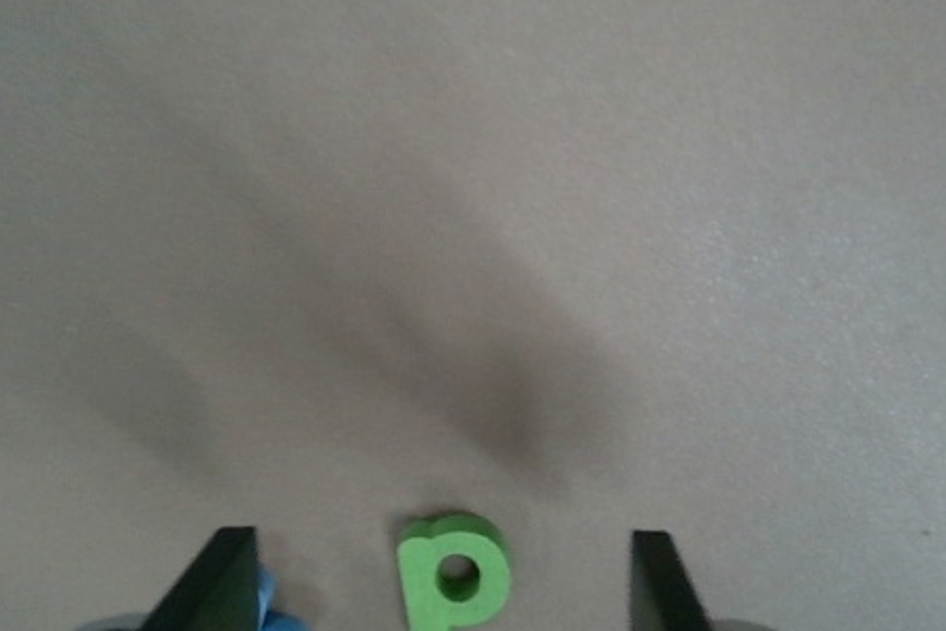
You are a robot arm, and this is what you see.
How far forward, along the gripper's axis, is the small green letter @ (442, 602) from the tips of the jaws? 0.8 inches more.
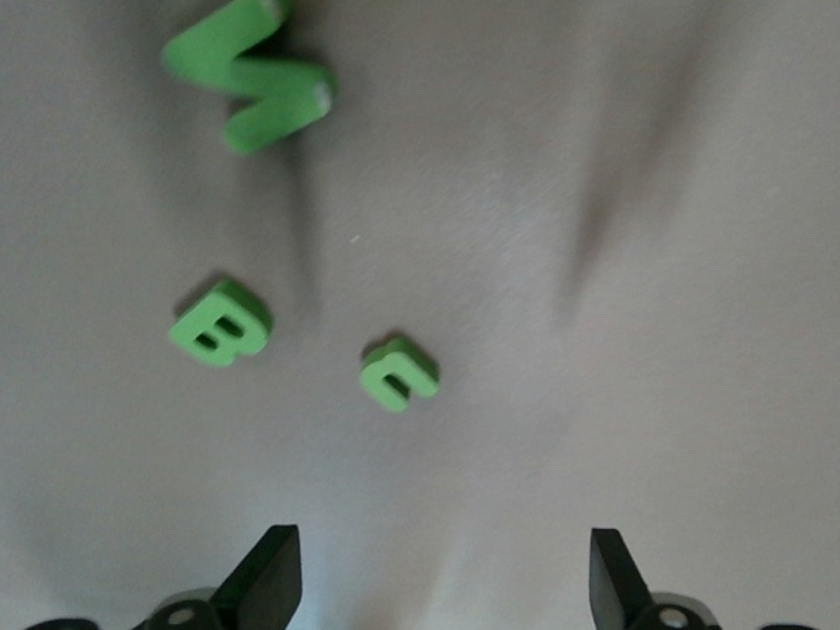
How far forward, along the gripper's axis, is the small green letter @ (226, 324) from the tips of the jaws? 1.2 inches more.
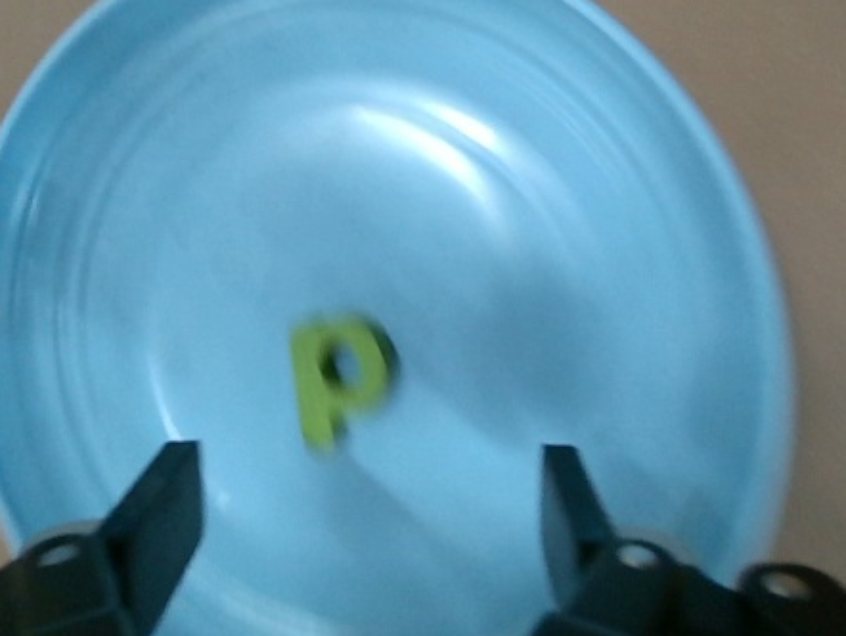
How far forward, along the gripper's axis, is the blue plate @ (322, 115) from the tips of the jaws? 1.2 inches more.
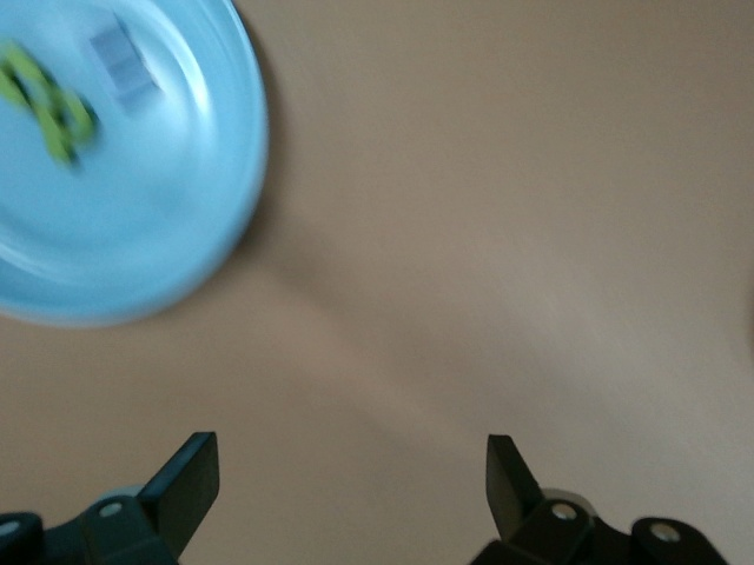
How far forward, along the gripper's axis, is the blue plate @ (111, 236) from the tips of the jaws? 3.2 inches more.
